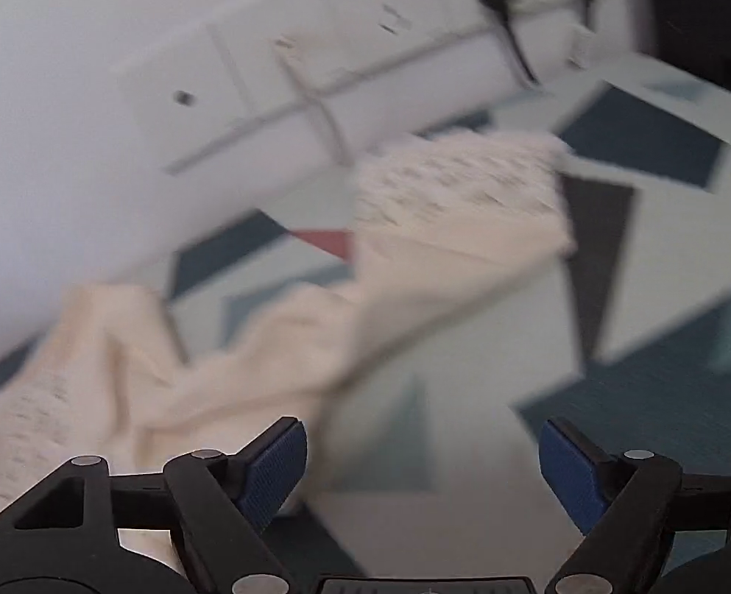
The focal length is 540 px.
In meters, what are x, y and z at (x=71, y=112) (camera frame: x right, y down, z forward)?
(-0.229, -0.139, 0.364)

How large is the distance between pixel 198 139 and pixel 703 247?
1.170 ft

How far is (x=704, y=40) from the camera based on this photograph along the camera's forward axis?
0.34 m

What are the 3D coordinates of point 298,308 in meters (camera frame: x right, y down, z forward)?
(-0.030, 0.005, 0.242)

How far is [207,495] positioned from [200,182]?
0.39 metres

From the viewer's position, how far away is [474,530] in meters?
0.19

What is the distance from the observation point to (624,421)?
0.642 feet

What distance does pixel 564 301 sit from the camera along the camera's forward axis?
0.25 m

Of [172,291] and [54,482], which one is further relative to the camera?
[172,291]

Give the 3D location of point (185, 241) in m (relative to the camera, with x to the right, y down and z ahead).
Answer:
(-0.154, -0.046, 0.451)

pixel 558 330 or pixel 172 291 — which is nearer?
pixel 558 330

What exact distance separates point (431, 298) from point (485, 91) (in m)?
0.27

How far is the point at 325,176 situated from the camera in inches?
17.17

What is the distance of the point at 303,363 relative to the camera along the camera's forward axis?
224mm

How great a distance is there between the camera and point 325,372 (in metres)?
0.22

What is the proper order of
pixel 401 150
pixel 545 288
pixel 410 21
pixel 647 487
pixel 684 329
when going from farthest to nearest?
pixel 410 21 → pixel 401 150 → pixel 545 288 → pixel 684 329 → pixel 647 487

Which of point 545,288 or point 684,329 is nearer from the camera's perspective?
point 684,329

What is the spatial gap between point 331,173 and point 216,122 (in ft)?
0.34

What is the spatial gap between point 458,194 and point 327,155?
0.19 metres

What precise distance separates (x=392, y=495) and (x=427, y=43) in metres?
0.34

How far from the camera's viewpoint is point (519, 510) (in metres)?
0.19

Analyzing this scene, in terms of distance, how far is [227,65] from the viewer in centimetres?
37.9

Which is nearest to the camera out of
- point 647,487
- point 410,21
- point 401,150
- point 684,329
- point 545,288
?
point 647,487
